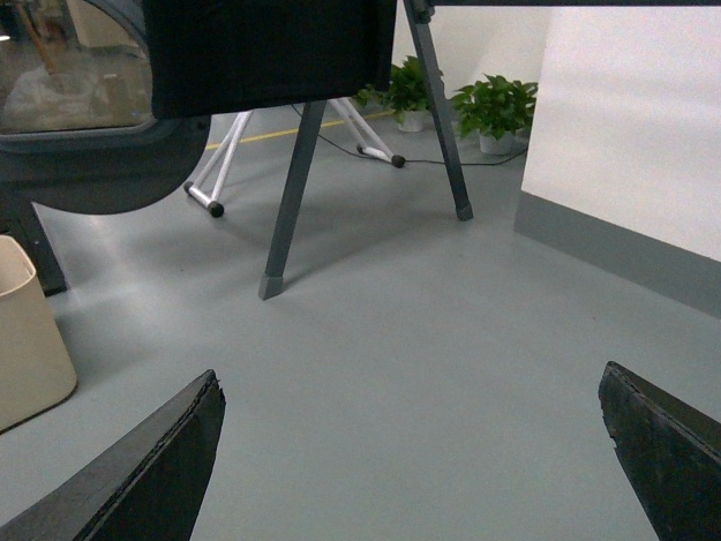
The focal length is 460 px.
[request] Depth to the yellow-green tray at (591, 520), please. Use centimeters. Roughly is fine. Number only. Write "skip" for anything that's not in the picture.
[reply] skip
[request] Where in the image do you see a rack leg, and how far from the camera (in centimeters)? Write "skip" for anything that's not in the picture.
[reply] (295, 177), 97 centimeters
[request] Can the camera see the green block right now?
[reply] No
